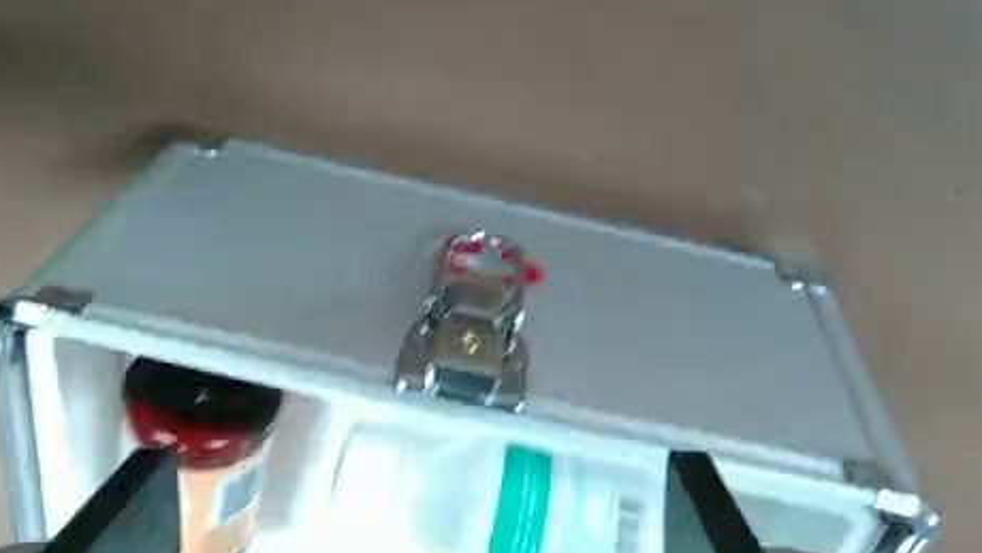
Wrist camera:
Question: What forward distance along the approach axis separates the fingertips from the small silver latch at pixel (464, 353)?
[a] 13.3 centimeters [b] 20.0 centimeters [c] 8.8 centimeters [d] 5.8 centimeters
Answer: d

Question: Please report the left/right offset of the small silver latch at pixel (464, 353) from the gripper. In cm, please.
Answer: Right by 0.5 centimeters

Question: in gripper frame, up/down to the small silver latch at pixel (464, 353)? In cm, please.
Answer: Up by 0.3 centimeters

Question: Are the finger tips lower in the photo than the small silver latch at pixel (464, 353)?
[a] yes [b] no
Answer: a

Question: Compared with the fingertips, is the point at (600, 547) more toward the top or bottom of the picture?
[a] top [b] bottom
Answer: b

